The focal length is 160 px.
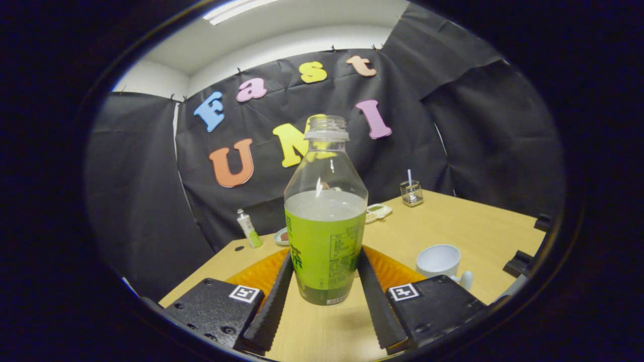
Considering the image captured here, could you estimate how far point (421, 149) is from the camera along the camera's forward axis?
34.77 inches

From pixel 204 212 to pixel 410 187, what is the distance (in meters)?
1.145

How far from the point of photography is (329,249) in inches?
3.76

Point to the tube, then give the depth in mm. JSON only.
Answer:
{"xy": [249, 228], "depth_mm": 622}

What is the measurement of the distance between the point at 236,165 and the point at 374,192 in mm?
836

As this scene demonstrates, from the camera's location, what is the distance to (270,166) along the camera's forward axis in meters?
0.881

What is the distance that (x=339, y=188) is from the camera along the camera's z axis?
9.8cm

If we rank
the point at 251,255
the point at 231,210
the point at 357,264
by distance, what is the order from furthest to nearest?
the point at 231,210 > the point at 251,255 > the point at 357,264

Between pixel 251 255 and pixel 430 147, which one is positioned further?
pixel 430 147

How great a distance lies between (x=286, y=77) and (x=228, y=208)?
106.0cm

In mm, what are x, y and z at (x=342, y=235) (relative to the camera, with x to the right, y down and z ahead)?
(10, 36, 95)

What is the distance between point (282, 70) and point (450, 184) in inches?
59.37

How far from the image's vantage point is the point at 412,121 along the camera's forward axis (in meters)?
0.873

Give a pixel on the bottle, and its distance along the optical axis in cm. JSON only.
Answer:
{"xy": [325, 216], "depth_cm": 9.3}

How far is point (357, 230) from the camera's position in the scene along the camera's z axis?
10.2cm

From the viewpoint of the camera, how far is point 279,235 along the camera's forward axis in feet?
2.197

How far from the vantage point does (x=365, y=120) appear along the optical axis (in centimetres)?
88.0

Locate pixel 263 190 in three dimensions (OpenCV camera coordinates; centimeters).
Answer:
(-35.8, 3.8, 87.3)

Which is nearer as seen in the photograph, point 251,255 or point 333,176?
point 333,176
